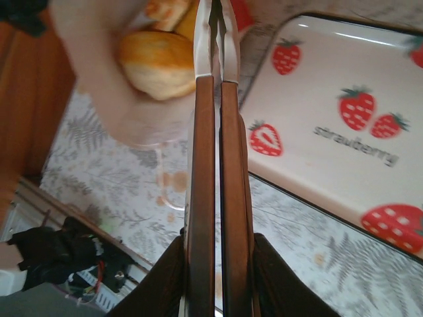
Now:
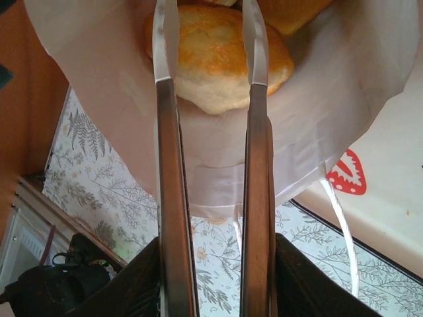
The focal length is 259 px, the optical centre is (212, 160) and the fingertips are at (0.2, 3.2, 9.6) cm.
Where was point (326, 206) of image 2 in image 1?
[257, 166]
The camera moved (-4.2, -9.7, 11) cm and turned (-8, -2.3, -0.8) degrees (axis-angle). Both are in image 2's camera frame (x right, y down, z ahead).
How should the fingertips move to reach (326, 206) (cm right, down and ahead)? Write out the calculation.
Match in image 1: (257, 166)
Lens distortion: small
Corrected for the turn = (257, 166) rotated by (8, 2.3, 0.8) degrees = (268, 130)
Disparity in y = 130 - 206 = -76 px
Pixels from centre = 130 - 160 = -30 px
Depth = (focal length × move down - pixels from centre × move ahead) / disparity = (259 × (-9.7) - (-30) × 11) / (-76) = (-2512.3 - (-330)) / (-76) = -2182.3 / (-76) = 28.7 cm
Right of the camera = (x - centre x) × depth / focal length = (326 - 212) × 28.7 / 259 = 12.6 cm
Down from the camera = (y - centre y) × depth / focal length = (206 - 160) × 28.7 / 259 = 5.1 cm
From the fingertips = (right, down, depth) - fingertips = (12.6, 5.1, 28.7) - (0.2, 3.2, 9.6) = (12.4, 1.9, 19.1) cm
Between the fingers? no
